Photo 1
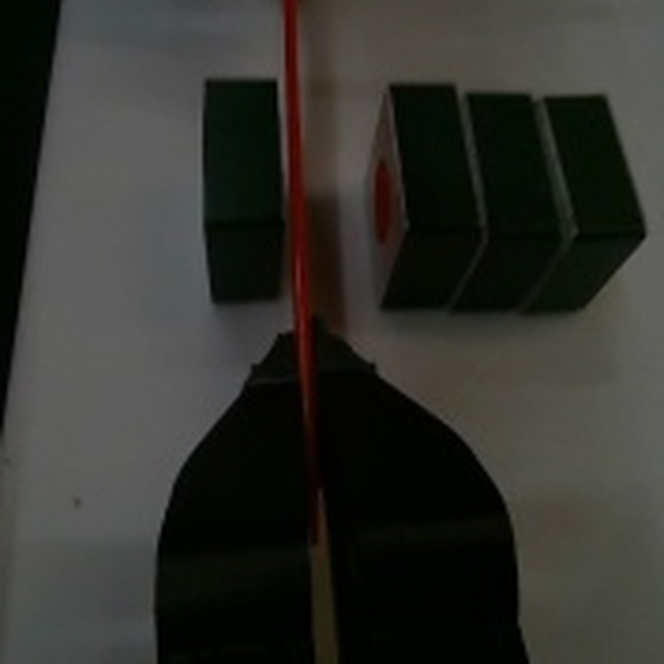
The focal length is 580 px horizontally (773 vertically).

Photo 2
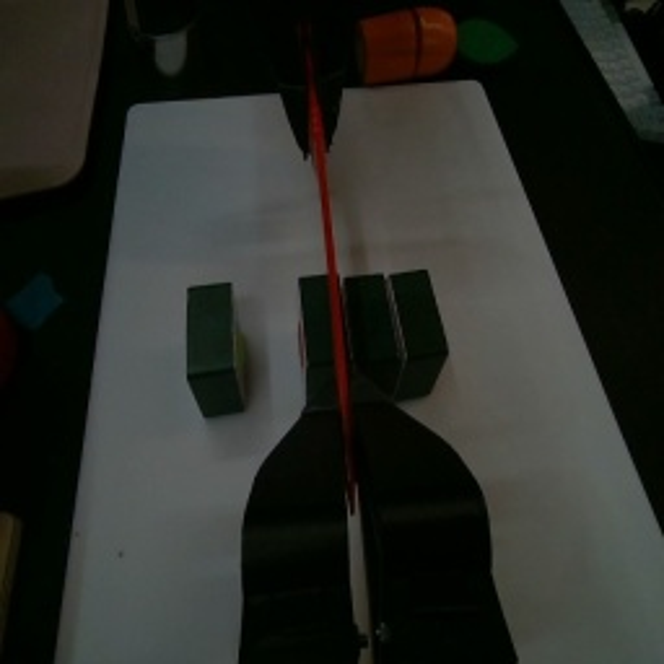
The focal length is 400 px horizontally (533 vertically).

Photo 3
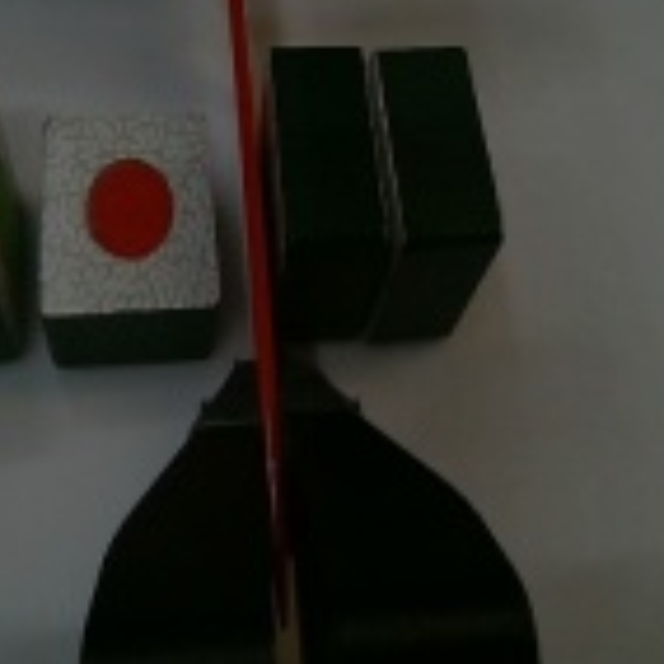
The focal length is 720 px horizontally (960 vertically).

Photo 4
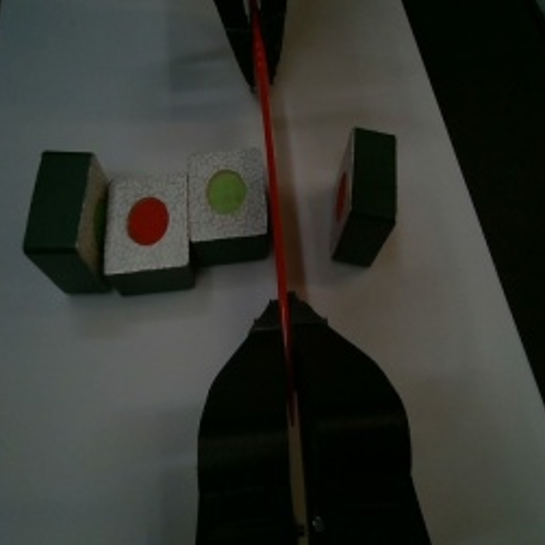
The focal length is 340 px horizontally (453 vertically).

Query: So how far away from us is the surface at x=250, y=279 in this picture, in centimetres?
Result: roughly 15.3 centimetres
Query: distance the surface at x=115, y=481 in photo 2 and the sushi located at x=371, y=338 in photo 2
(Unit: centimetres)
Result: roughly 13.3 centimetres
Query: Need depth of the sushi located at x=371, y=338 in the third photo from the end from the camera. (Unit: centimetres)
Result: roughly 17.8 centimetres
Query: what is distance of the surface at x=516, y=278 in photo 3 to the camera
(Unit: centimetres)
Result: roughly 16.0 centimetres
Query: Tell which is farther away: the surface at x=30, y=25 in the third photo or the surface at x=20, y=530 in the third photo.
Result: the surface at x=30, y=25 in the third photo
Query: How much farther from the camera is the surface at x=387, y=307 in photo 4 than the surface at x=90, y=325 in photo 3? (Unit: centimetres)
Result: 2.6 centimetres
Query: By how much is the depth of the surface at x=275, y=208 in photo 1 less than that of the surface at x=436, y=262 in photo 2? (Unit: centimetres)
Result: 9.7 centimetres
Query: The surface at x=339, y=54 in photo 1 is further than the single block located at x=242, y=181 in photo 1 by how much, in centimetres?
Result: roughly 6.6 centimetres
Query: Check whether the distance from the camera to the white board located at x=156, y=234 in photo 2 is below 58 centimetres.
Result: yes
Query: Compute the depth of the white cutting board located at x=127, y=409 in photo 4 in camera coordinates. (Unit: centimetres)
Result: roughly 13.7 centimetres
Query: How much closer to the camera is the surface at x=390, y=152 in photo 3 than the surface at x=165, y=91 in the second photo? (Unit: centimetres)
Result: 17.9 centimetres
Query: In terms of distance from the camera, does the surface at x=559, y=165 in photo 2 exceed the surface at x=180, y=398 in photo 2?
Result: yes
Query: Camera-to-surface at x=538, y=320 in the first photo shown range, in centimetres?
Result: roughly 19.0 centimetres
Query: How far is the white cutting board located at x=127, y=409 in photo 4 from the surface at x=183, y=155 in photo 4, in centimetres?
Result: roughly 9.4 centimetres
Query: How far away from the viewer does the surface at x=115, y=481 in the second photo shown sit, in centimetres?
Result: roughly 19.0 centimetres
